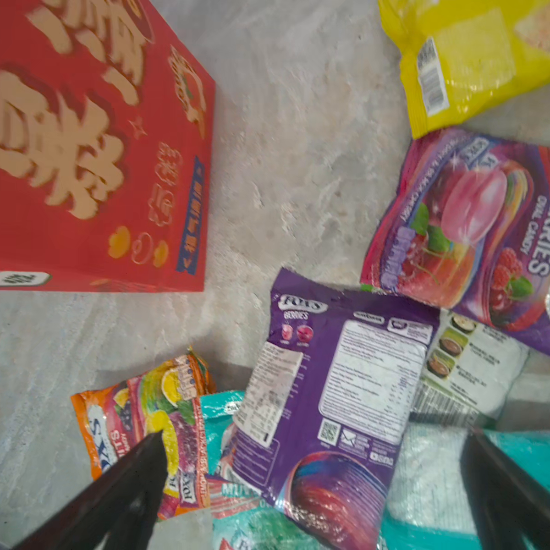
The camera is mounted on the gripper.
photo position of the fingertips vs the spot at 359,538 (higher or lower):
Higher.
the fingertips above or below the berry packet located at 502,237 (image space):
Below.
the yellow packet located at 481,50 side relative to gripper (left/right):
Right.
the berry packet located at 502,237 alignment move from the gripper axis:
12.0 cm right / 2.0 cm up.
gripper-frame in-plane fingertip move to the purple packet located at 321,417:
0.6 cm right / 7.8 cm down.
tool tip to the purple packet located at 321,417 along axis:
7.6 cm.
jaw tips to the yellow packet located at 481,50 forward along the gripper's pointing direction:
18.6 cm.
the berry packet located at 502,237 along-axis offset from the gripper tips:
12.0 cm.
